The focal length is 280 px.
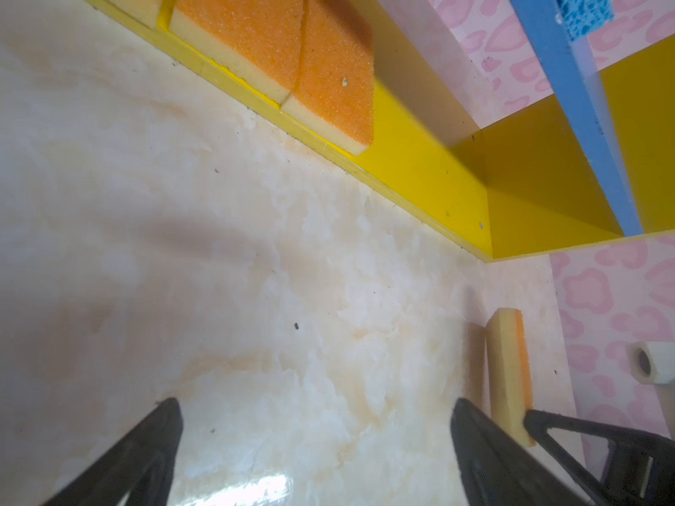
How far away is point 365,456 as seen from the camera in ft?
0.66

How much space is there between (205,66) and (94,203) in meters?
0.10

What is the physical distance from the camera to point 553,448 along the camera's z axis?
251 mm

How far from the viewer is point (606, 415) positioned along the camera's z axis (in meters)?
0.60

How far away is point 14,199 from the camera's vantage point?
0.328ft

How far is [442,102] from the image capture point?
37.5 cm

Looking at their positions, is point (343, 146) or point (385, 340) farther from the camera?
point (385, 340)

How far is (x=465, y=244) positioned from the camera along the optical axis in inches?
14.11

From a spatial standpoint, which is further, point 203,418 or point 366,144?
point 366,144

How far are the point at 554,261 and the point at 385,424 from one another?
669 mm

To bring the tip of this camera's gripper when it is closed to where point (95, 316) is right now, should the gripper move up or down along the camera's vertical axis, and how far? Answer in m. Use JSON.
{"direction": "up", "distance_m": 0.026}

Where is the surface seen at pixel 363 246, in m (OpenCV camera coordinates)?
(0.021, -0.006, 0.240)

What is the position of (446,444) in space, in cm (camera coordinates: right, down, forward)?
(9.8, 16.4, 26.8)

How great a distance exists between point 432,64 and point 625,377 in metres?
0.66

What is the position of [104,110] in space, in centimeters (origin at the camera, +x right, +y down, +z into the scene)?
(-11.2, -6.4, 12.6)

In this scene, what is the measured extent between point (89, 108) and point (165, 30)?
0.183 feet

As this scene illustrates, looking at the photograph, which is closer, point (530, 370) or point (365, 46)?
point (365, 46)

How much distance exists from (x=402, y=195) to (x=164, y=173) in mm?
200

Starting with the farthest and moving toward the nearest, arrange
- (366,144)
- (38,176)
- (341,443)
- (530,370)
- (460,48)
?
(460,48)
(530,370)
(366,144)
(341,443)
(38,176)

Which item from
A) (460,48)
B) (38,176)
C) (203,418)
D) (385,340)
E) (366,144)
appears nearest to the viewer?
(38,176)

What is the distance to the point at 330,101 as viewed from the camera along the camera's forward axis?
193mm

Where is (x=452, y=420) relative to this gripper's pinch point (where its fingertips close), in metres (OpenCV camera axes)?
(0.047, 0.001, 0.004)

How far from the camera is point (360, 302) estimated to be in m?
0.22

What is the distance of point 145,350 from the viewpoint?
0.399 ft

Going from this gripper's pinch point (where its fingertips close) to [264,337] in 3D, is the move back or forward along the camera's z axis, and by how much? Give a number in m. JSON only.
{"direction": "forward", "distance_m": 0.069}

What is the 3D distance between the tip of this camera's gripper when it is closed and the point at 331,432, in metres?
0.11

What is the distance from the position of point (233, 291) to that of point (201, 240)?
0.03 meters
